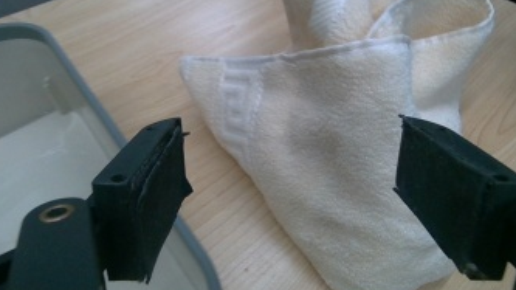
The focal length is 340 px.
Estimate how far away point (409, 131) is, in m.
0.095
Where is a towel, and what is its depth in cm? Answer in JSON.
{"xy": [301, 107], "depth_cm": 21.7}
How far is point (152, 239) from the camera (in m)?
0.076
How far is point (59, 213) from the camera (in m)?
0.066
